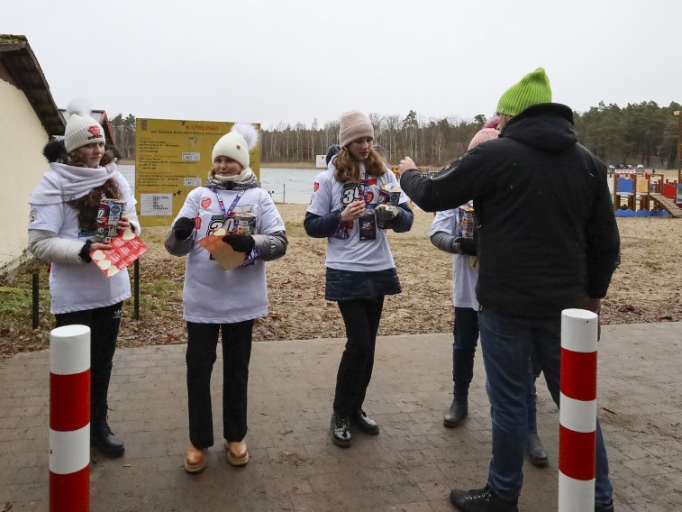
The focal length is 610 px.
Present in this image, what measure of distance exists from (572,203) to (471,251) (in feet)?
3.81

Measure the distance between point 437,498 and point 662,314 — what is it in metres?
6.42

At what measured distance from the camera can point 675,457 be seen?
3.84m

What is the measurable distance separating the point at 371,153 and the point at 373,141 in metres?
0.09

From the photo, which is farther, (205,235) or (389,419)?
(389,419)

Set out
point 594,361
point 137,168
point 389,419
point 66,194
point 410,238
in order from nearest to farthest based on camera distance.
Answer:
point 594,361, point 66,194, point 389,419, point 137,168, point 410,238

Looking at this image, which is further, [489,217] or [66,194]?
[66,194]

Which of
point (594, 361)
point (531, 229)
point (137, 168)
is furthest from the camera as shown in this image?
point (137, 168)

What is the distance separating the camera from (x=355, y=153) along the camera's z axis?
13.1ft

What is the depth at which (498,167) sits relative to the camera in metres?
2.79

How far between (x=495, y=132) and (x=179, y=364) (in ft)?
11.1

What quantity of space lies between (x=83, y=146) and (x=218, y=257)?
1.05 meters

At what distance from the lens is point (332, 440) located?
3955 millimetres

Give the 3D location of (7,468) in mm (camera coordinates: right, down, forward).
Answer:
(-1927, 1226, 3491)

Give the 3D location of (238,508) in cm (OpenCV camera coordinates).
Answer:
(-53, 131, 314)

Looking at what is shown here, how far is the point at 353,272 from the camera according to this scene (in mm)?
3872

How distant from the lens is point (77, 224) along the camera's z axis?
3.52 meters

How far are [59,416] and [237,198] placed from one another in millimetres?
1898

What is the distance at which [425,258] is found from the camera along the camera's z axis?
47.1ft

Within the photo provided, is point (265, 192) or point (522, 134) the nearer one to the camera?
point (522, 134)

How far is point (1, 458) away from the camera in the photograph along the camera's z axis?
361 centimetres

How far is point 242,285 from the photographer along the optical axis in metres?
3.57

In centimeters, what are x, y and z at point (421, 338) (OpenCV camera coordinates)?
(86, 89, 652)
